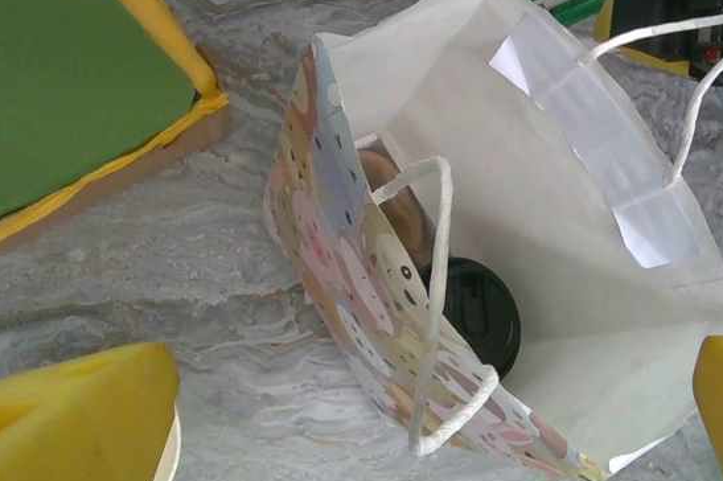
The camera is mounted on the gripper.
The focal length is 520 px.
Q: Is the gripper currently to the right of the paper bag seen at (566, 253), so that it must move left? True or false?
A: False
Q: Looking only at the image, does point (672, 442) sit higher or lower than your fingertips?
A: Lower
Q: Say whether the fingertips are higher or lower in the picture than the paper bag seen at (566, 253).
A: Lower
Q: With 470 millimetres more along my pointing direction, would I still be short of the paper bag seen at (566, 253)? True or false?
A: False
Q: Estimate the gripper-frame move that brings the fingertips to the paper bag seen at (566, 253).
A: Right: 86 millimetres / down: 117 millimetres / forward: 210 millimetres
